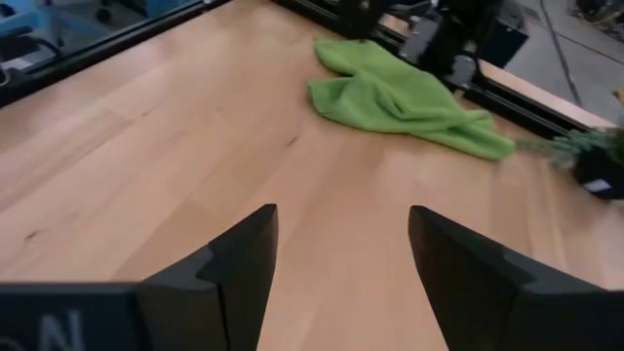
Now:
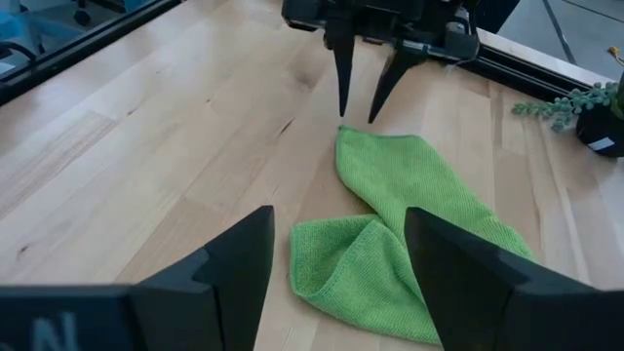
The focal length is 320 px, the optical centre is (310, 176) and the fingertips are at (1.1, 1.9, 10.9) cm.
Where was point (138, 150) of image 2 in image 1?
[150, 150]
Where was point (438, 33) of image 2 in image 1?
[446, 64]
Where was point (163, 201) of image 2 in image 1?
[169, 200]
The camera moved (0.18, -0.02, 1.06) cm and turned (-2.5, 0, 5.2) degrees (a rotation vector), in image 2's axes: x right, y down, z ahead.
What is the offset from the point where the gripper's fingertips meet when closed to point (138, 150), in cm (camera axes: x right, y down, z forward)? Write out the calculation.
Same point in image 1: (150, 150)
Lens distortion: small
With the camera's turn undone = (150, 150) rotated by (2.5, 0, -5.2) degrees = (147, 151)
Shift in x = 147 − 138 = 9 px, too small to triangulate
Depth by eye ≈ 28.3 cm
Right of the camera = (x − centre x) × depth ÷ focal length = (138 − 310) × 28.3 ÷ 320 = -15.2 cm
Down from the camera = (y − centre y) × depth ÷ focal length = (150 − 176) × 28.3 ÷ 320 = -2.3 cm
Offset = (right, down, depth) − fingertips = (-15.2, -2.3, 28.3) − (1.1, 1.9, 10.9) = (-16.3, -4.2, 17.4) cm
If I closed now, would that point be between the fingertips? no
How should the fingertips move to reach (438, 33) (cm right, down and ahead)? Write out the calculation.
Same point in image 1: (446, 64)
Lens distortion: small
With the camera's turn undone = (446, 64) rotated by (2.5, 0, -5.2) degrees = (437, 36)
Shift in y = 36 − 33 = 3 px, too small to triangulate
Depth by eye ≈ 29.2 cm
Right of the camera = (x − centre x) × depth ÷ focal length = (438 − 310) × 29.2 ÷ 320 = 11.7 cm
Down from the camera = (y − centre y) × depth ÷ focal length = (33 − 176) × 29.2 ÷ 320 = -13.0 cm
Offset = (right, down, depth) − fingertips = (11.7, -13.0, 29.2) − (1.1, 1.9, 10.9) = (10.6, -14.9, 18.3) cm
If I closed now, would that point be between the fingertips? no
